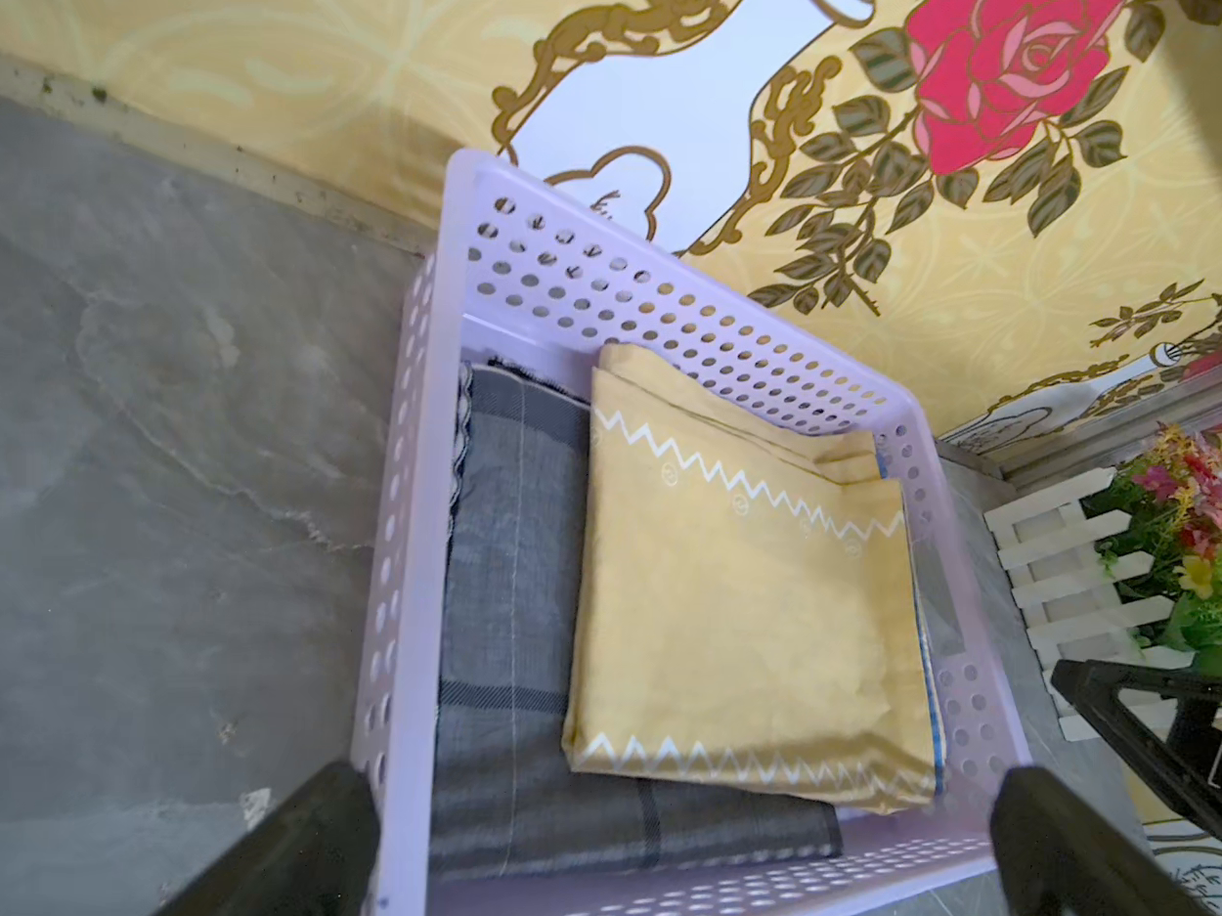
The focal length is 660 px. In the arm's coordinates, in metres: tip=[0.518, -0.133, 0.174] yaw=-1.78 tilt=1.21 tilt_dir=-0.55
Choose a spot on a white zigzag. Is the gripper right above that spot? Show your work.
White zigzag: pixel (841, 775)
Going straight down, the gripper lands at: (423, 844)
Gap right in the image ≈ 0.235 m
Gap up in the image ≈ 0.042 m
Image right, in the arm's axes = (cos(yaw), sin(yaw)) = (cos(-1.78), sin(-1.78)) = (-0.208, -0.978)
Image up, in the arm's axes = (-sin(yaw), cos(yaw)) = (0.978, -0.208)
Move = gap right * image right + gap up * image up = 0.235 * (-0.208, -0.978) + 0.042 * (0.978, -0.208) = (-0.008, -0.239) m
Goal = tip + move = (0.518, -0.133) + (-0.008, -0.239) = (0.510, -0.372) m
Length of the move = sqrt((-0.008)^2 + (-0.239)^2) = 0.239 m
Lined up (within 0.02 m)? 0.239 >= 0.02, so no
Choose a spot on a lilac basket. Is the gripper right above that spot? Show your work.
Lilac basket: pixel (535, 286)
Going straight down, the gripper lands at: (423, 844)
Gap right in the image ≈ 0.025 m
Gap up in the image ≈ 0.217 m
Image right, in the arm's axes = (cos(yaw), sin(yaw)) = (cos(-1.78), sin(-1.78)) = (-0.208, -0.978)
Image up, in the arm's axes = (-sin(yaw), cos(yaw)) = (0.978, -0.208)
Move = gap right * image right + gap up * image up = 0.025 * (-0.208, -0.978) + 0.217 * (0.978, -0.208) = (0.207, -0.070) m
Goal = tip + move = (0.518, -0.133) + (0.207, -0.070) = (0.725, -0.203) m
Length of the move = sqrt(0.207^2 + (-0.070)^2) = 0.219 m
Lined up (within 0.02 m)? 0.219 >= 0.02, so no
